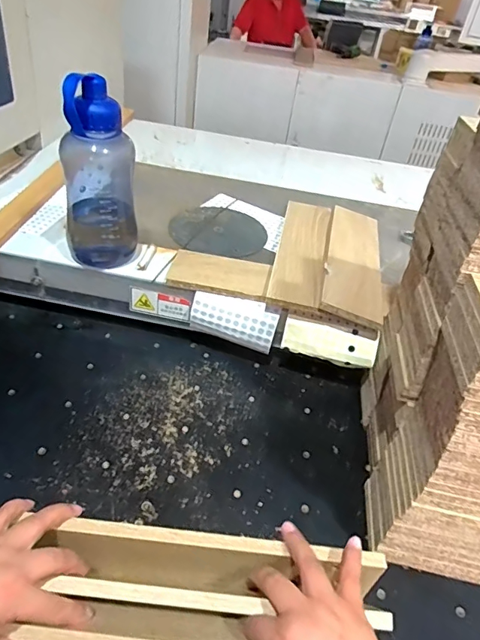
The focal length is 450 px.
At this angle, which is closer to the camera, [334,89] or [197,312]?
[197,312]

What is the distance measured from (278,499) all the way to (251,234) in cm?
47.1

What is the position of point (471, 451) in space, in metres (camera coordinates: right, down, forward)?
(0.203, 0.115, 0.414)

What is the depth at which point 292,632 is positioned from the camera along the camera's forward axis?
1.168ft

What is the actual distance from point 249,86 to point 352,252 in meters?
1.810

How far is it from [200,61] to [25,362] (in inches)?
81.77

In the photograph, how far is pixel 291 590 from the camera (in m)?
0.384

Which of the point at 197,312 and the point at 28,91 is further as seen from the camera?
the point at 28,91

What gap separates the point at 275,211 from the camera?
0.958 metres

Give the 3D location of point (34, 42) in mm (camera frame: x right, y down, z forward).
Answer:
(-446, -604, 944)

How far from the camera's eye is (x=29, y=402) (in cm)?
62.7

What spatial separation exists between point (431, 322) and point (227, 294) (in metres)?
0.308

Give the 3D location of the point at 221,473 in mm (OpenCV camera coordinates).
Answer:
(-24, 192, 583)

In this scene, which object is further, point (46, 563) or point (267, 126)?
point (267, 126)

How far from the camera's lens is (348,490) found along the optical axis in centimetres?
59.1

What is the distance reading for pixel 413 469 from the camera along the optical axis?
480 mm

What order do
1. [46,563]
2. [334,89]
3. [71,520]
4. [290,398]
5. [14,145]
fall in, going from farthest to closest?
1. [334,89]
2. [14,145]
3. [290,398]
4. [71,520]
5. [46,563]

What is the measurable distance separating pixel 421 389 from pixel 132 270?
45.3 cm

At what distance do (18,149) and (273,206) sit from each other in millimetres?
596

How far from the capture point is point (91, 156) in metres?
0.626

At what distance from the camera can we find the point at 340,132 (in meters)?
2.320

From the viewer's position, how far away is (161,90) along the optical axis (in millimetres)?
2157

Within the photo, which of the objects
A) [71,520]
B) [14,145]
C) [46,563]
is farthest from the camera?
[14,145]
